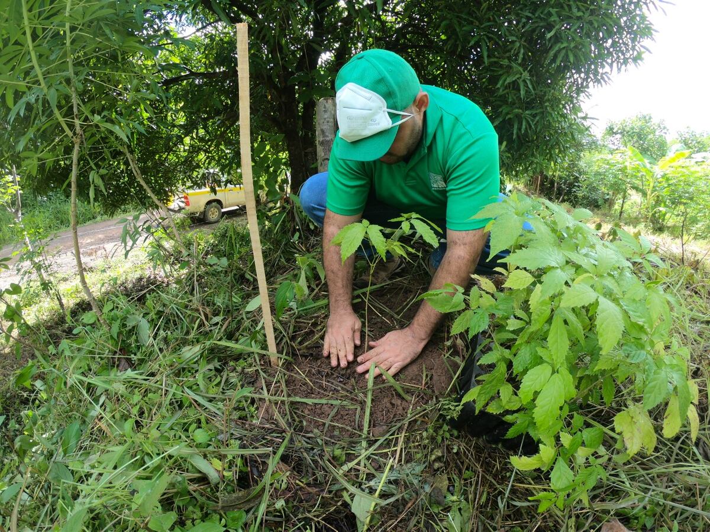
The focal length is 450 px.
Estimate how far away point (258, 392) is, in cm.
107.3
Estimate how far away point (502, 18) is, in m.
1.504
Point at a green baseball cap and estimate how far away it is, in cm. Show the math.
Position in the image: (372, 103)
Edges: (354, 159), (389, 52)
Apparent size = √((389 - 354)² + (159 - 52)²) = 113 px
True size ≈ 26.2 cm
Distance = focal length × true size / apparent size = 450 × 26.2 / 113 = 104.3 cm
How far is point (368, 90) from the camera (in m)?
1.019
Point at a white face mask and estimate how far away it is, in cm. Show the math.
Position in the image: (362, 113)
Edges: (335, 105), (404, 121)
Apparent size = √((404 - 335)² + (121 - 105)²) = 71 px
True size ≈ 16.3 cm
Distance = focal length × true size / apparent size = 450 × 16.3 / 71 = 103.3 cm
